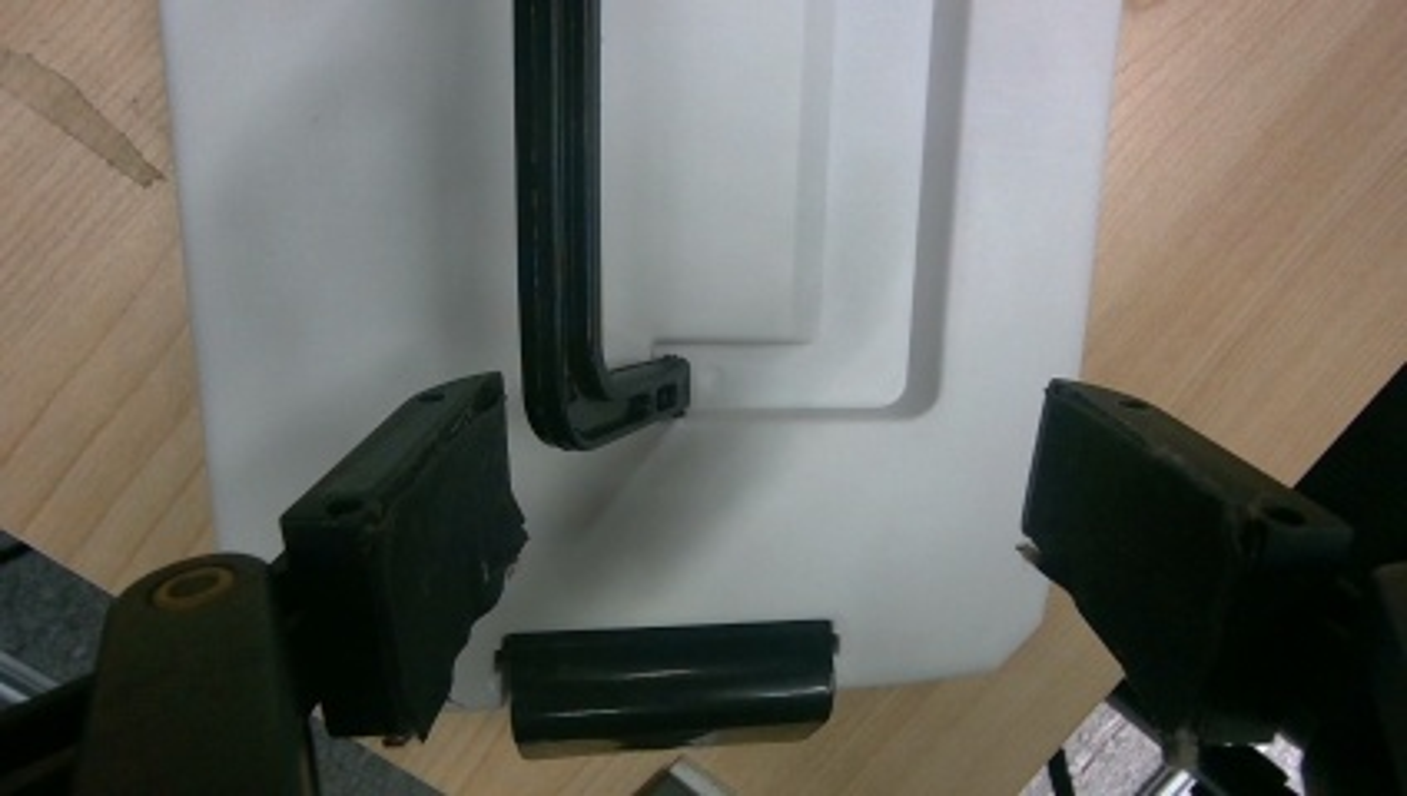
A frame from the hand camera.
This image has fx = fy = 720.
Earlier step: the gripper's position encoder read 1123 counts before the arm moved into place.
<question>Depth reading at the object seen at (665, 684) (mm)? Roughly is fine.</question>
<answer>About 148 millimeters</answer>
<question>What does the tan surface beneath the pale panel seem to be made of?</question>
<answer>It seems to be made of wood or a wood-look laminate.</answer>
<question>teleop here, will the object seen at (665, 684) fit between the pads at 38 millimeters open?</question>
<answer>Yes</answer>
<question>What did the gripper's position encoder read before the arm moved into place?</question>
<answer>1123 counts</answer>
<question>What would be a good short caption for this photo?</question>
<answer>A robot gripper reaches over a pale panel with a black handle, resting on a wooden surface.</answer>
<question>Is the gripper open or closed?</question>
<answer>The gripper is open, with its two jaws spread well apart.</answer>
